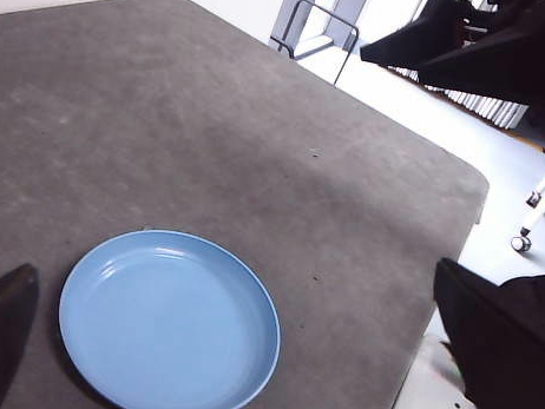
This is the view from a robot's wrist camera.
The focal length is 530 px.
The gap between the jaw tips and the blue plate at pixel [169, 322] is about 15.7 inches.
